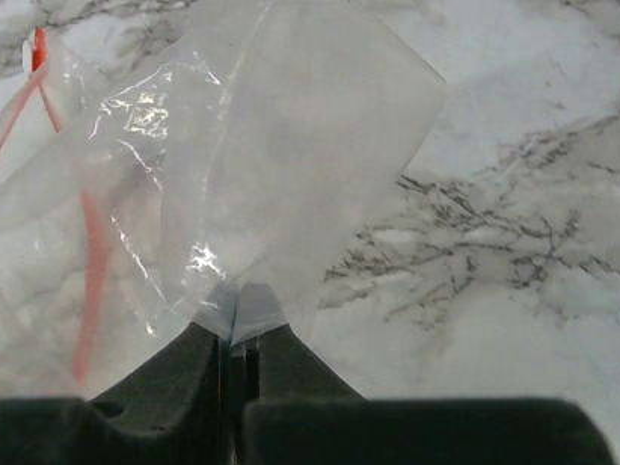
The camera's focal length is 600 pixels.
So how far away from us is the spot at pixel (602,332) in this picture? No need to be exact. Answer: roughly 24 cm
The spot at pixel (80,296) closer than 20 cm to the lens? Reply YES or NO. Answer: NO
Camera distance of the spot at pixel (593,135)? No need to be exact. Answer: roughly 24 cm
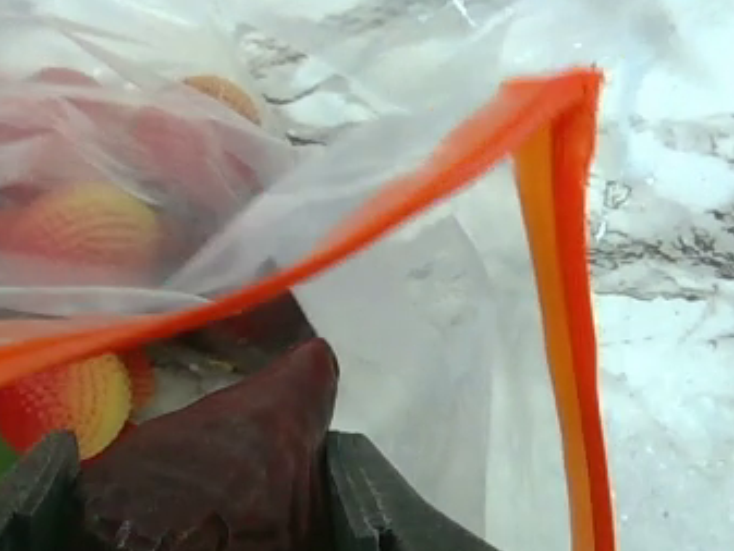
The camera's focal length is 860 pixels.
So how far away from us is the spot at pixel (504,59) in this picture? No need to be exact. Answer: roughly 29 cm
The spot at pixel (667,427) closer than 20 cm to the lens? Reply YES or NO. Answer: NO
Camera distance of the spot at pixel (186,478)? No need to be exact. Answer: roughly 11 cm
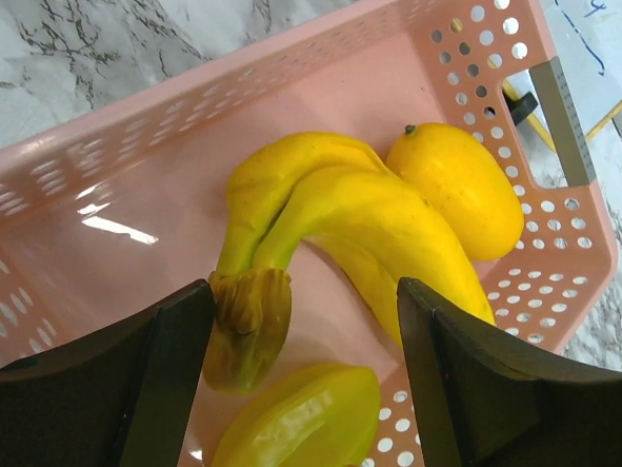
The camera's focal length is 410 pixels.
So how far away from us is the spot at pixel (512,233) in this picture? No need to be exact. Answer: roughly 25 cm
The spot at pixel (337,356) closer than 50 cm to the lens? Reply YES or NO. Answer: YES
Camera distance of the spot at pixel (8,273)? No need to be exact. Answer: roughly 16 cm
